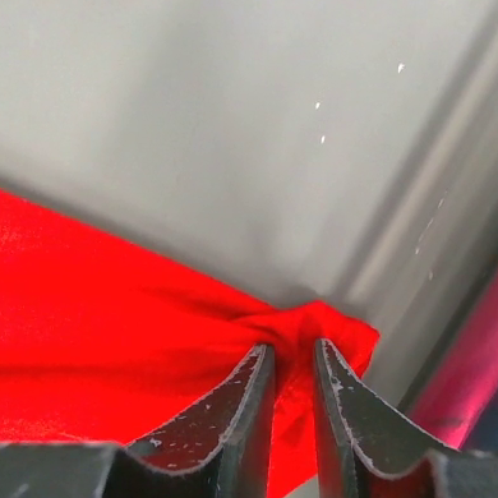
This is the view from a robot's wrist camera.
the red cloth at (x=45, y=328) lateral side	Left.
